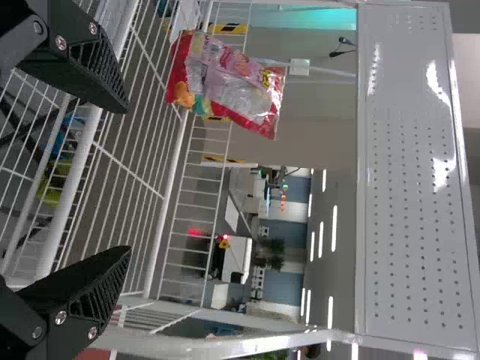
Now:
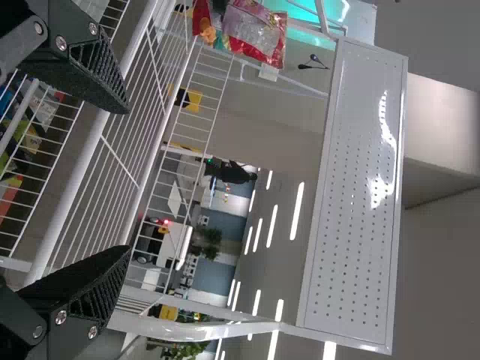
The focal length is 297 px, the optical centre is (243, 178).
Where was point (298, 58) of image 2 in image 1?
[328, 46]
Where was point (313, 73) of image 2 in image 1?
[346, 57]
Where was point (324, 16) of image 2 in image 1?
out of view
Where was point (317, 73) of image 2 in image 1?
[351, 56]
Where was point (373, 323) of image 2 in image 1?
[456, 324]
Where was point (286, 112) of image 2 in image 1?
[324, 104]
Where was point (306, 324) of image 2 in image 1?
[368, 330]
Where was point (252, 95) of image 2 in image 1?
[285, 94]
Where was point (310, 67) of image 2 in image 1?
[342, 53]
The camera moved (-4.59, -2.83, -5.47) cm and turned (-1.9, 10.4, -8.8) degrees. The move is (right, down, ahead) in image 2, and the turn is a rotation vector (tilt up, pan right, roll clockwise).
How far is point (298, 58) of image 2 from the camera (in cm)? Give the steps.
Match in image 1: (328, 46)
Lens distortion: small
Corrected for the turn = (328, 46) rotated by (1.9, -10.4, 8.8) degrees = (292, 50)
Shift in y = 50 - 58 = -8 px, too small to triangulate
Estimated depth ≈ 196.1 cm
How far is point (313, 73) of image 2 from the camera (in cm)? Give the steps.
Match in image 1: (346, 57)
Lens distortion: small
Corrected for the turn = (346, 57) rotated by (1.9, -10.4, 8.8) degrees = (307, 64)
Shift in y = 64 - 73 = -9 px, too small to triangulate
Estimated depth ≈ 193.8 cm
